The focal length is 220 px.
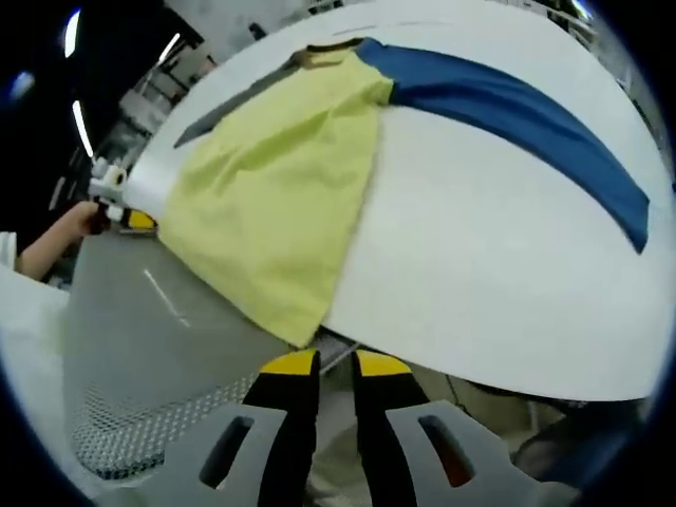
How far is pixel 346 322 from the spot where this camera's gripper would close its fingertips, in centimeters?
1.6

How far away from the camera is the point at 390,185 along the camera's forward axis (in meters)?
0.157

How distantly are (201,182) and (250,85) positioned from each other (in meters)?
0.316

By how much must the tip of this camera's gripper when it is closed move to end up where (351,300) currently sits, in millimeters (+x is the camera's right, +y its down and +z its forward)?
(-1, -25, 14)

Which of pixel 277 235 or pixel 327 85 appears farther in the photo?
pixel 327 85

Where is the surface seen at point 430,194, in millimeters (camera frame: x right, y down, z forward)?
(66, -40, 142)

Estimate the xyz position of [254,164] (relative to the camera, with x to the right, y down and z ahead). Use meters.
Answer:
(-0.089, -0.098, 0.223)

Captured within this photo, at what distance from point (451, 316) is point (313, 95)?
0.948 feet

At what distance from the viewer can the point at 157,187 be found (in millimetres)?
434

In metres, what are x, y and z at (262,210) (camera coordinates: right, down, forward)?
(-0.063, -0.037, 0.187)

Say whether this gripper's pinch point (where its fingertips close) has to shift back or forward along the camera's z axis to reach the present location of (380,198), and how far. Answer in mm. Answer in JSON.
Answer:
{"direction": "forward", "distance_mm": 29}

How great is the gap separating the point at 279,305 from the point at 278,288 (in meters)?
0.012

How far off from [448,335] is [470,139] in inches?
5.82

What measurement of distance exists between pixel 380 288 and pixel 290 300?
0.059 meters

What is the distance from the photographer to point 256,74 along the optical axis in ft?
1.387

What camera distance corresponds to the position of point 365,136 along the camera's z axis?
0.168 m

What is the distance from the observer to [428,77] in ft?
0.554

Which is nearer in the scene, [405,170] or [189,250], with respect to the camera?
[405,170]

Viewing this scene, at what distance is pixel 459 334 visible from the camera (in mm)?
108

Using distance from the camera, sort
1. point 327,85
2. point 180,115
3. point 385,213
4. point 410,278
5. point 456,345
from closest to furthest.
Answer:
point 456,345, point 410,278, point 385,213, point 327,85, point 180,115

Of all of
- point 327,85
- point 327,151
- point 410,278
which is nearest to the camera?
point 410,278

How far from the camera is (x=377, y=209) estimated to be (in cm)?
15.5

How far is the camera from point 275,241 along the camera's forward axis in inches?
6.59

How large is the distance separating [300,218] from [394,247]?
7.3 cm

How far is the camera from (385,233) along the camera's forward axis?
147 millimetres

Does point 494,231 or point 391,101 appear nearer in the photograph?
point 494,231

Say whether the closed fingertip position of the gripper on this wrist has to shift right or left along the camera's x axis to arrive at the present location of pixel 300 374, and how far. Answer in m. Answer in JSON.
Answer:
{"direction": "left", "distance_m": 0.026}
